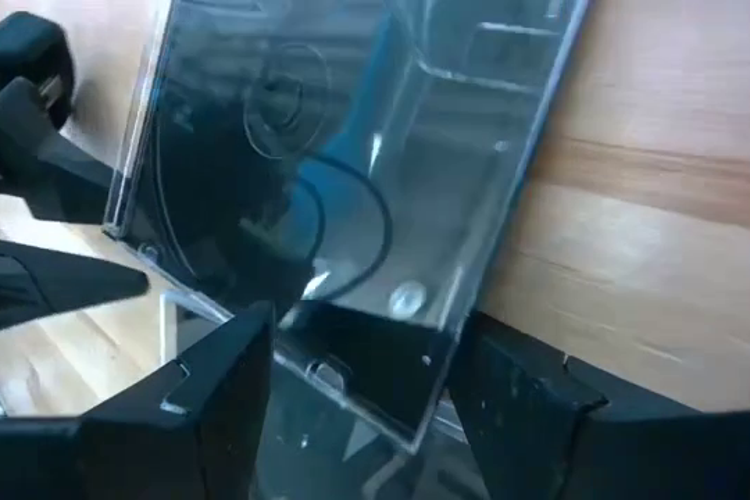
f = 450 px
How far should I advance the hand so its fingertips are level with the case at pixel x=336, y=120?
1.6 cm
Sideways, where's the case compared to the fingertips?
0.7 cm to the left
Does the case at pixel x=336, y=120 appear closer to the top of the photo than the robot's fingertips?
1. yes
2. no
1. yes
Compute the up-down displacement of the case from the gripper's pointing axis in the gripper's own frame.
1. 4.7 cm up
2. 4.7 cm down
1. 4.7 cm up
